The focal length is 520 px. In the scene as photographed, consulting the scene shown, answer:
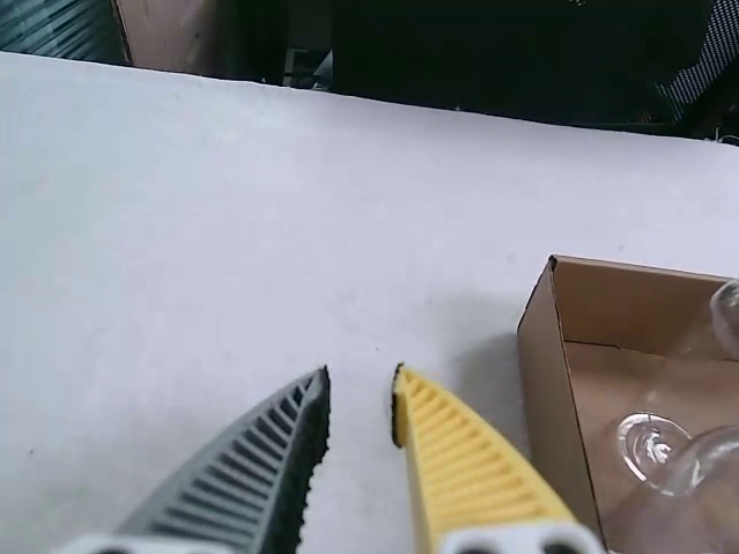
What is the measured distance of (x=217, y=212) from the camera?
31.4cm

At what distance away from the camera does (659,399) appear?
24.5 cm

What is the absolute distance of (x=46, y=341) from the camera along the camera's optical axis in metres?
0.238

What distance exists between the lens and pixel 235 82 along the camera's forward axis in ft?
1.418

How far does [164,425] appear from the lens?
21.5cm

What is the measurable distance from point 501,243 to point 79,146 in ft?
0.926

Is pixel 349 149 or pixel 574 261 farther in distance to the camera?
pixel 349 149

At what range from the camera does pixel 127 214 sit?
1.000ft

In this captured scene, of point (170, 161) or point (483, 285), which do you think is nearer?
point (483, 285)

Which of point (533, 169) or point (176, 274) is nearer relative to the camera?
point (176, 274)

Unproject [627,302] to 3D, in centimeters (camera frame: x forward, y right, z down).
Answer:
(24.6, 12.1, 1.2)

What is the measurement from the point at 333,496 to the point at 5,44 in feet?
4.591

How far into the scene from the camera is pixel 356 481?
20.6cm

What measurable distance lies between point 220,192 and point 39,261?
0.106m

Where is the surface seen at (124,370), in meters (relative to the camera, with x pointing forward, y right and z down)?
(0.231, -0.108, 0.041)

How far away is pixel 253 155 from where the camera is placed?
360 mm

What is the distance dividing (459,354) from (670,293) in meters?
0.100

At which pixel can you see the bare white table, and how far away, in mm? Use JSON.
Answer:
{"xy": [230, 230], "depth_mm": 304}
